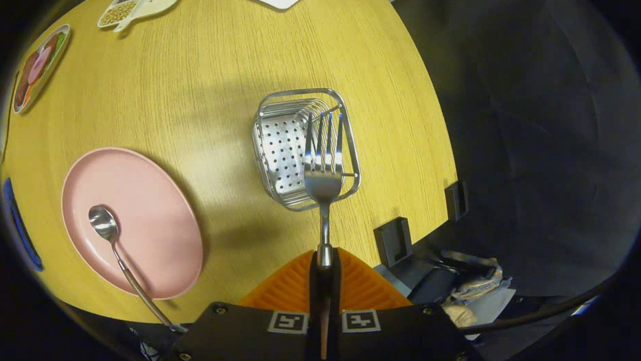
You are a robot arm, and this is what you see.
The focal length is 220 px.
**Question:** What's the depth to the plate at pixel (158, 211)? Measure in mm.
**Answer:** Relative to the camera, the plate at pixel (158, 211) sits at a depth of 204 mm.

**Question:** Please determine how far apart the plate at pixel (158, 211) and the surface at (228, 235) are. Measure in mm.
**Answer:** In the real scene, the plate at pixel (158, 211) and the surface at (228, 235) are separated by 93 mm, point to point.

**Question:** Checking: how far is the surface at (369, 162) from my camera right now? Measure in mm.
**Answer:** The surface at (369, 162) sits 312 mm from the camera.

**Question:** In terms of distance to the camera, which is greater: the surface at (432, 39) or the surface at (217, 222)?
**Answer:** Of the surface at (432, 39) and the surface at (217, 222), the one with the larger depth is the surface at (432, 39).

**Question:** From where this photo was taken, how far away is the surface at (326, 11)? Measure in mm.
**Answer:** The range from the camera to the surface at (326, 11) is 276 mm.

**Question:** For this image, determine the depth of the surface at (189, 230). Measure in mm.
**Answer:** The camera is separated from the surface at (189, 230) by 213 mm.

